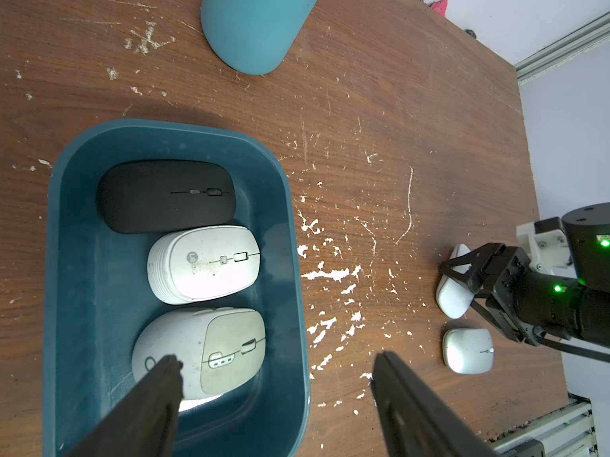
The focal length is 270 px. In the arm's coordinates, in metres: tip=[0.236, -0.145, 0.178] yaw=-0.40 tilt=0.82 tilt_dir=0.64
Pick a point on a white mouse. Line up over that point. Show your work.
White mouse: at (203, 263)
Spot straight below the gripper: (195, 319)
Error right in the image ~ 0.005 m
Error up in the image ~ 0.040 m
Image right, in the arm's axes = (cos(yaw), sin(yaw)) = (cos(-0.40), sin(-0.40)) = (0.921, -0.389)
Image up, in the arm's axes = (-sin(yaw), cos(yaw)) = (0.389, 0.921)
Move = error right * image right + error up * image up = 0.005 * (0.921, -0.389) + 0.040 * (0.389, 0.921) = (0.020, 0.035) m
Goal = tip + move = (0.236, -0.145) + (0.020, 0.035) = (0.256, -0.110) m
Distance to move = sqrt(0.020**2 + 0.035**2) = 0.040 m
Lined up to begin with (within 0.02 m)? 0.040 >= 0.02, so no
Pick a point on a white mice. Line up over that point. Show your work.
White mice: at (469, 352)
Spot straight below the gripper: (195, 319)
Error right in the image ~ 0.382 m
Error up in the image ~ -0.069 m
Image right, in the arm's axes = (cos(yaw), sin(yaw)) = (cos(-0.40), sin(-0.40)) = (0.921, -0.389)
Image up, in the arm's axes = (-sin(yaw), cos(yaw)) = (0.389, 0.921)
Move = error right * image right + error up * image up = 0.382 * (0.921, -0.389) + (-0.069) * (0.389, 0.921) = (0.325, -0.212) m
Goal = tip + move = (0.236, -0.145) + (0.325, -0.212) = (0.561, -0.357) m
Distance to move = sqrt(0.325**2 + (-0.212)**2) = 0.388 m
Lined up to begin with (within 0.02 m)? 0.388 >= 0.02, so no
